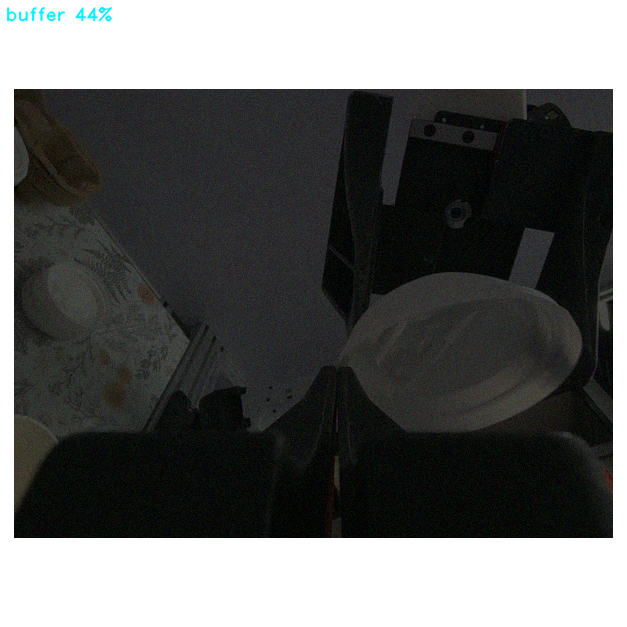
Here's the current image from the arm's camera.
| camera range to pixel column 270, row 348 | 916 mm |
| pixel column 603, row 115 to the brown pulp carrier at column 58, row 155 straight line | 879 mm |
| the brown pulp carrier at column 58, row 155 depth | 584 mm |
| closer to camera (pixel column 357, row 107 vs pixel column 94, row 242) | Pixel column 357, row 107 |
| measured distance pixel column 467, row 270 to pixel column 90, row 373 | 509 mm |
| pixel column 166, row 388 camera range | 677 mm |
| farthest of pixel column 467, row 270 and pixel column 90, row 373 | Pixel column 90, row 373 |
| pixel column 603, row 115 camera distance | 670 mm |
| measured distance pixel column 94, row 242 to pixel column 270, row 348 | 404 mm |
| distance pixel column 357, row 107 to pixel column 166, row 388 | 595 mm |
